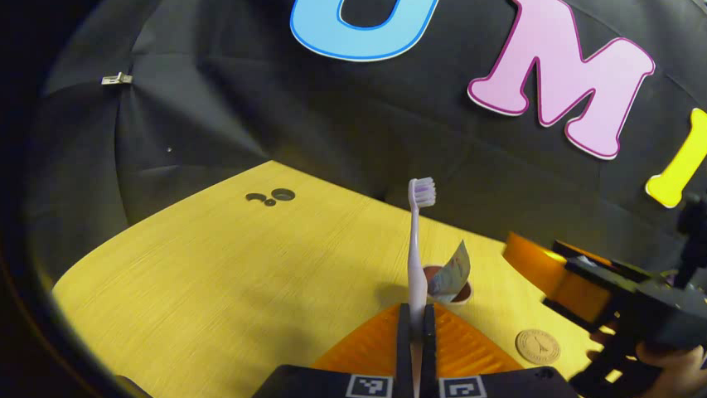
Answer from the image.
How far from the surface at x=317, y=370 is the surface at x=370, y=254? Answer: 385 mm.
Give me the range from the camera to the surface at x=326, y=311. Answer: 322 mm.
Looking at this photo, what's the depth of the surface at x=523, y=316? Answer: 341 mm.
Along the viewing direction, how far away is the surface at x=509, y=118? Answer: 404 mm.
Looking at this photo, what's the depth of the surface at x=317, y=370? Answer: 74 mm.
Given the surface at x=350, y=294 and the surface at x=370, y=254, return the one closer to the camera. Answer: The surface at x=350, y=294.
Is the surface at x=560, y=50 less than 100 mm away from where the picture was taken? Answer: No.
